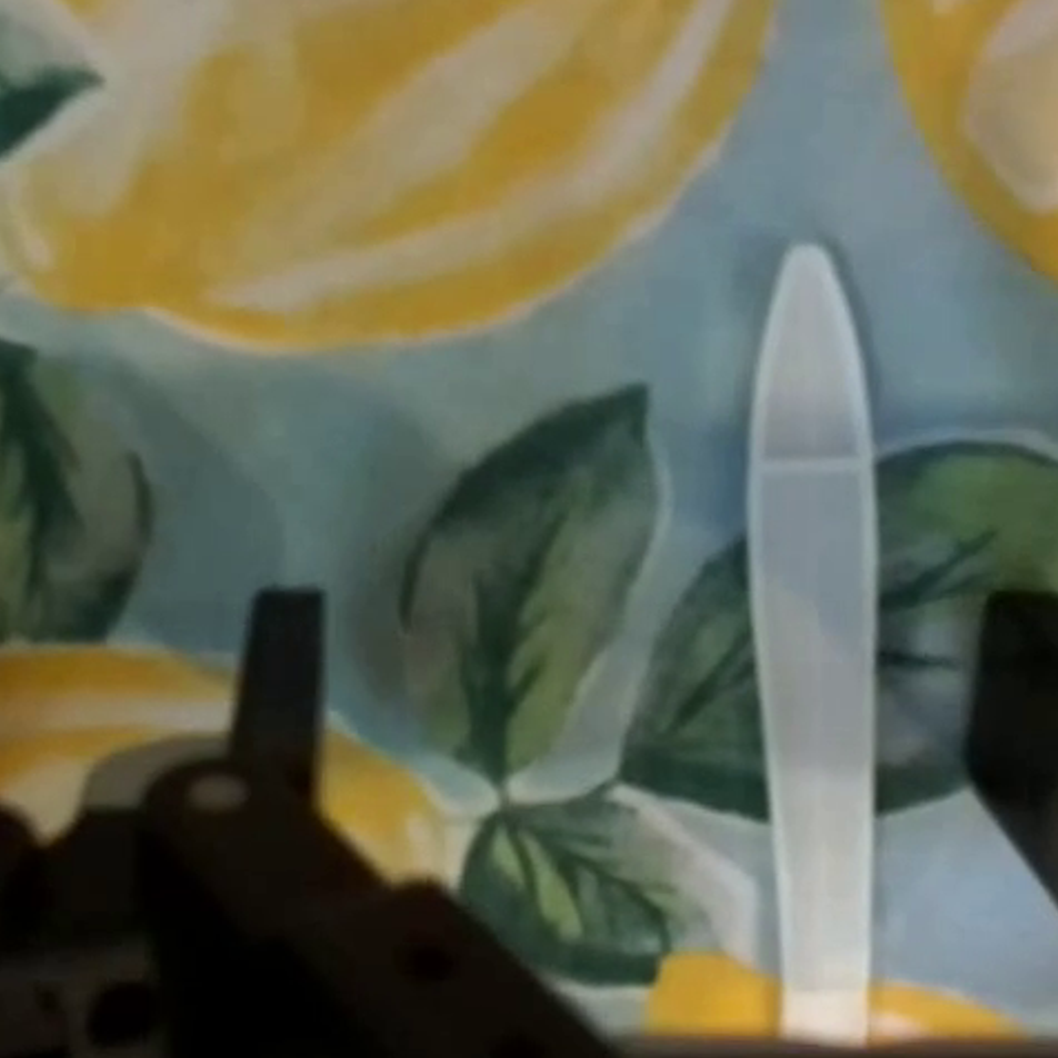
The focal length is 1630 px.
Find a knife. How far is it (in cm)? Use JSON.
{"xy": [816, 621], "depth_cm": 16.2}
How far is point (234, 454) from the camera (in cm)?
16.4
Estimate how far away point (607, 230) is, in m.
0.15
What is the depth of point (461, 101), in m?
0.15
